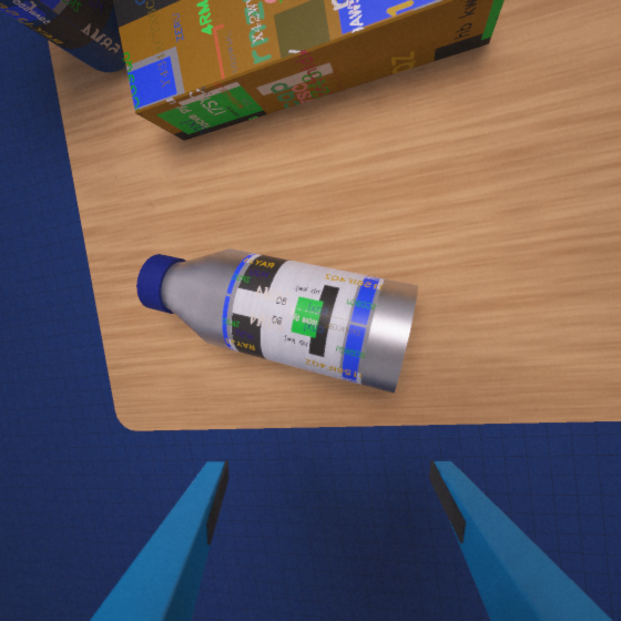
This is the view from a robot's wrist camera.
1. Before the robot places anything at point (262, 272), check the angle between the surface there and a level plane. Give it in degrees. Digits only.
47
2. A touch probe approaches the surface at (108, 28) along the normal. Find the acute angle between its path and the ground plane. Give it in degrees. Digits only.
0
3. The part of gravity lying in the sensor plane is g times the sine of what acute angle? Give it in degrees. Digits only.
16
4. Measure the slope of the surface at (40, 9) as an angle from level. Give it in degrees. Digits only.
90
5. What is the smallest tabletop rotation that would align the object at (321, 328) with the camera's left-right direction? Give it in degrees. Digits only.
11
